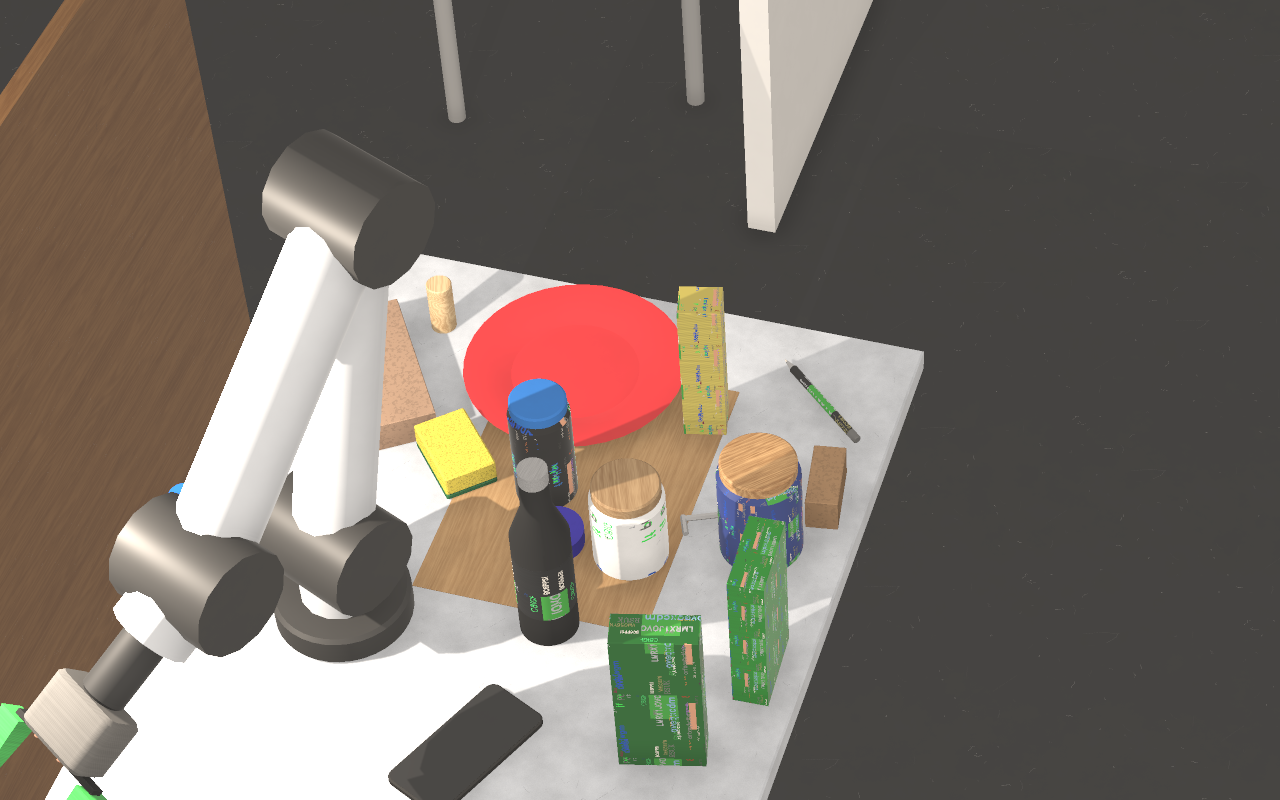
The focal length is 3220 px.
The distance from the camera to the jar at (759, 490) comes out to 316 centimeters.
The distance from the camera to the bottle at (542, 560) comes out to 311 centimeters.
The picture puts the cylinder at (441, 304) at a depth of 347 centimeters.
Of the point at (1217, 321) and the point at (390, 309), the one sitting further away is the point at (1217, 321).
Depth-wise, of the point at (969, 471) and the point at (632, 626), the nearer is the point at (632, 626).
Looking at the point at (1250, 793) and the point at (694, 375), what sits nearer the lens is the point at (694, 375).
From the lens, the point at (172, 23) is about 342 centimeters away.
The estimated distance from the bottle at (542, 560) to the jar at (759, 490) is 23 centimeters.
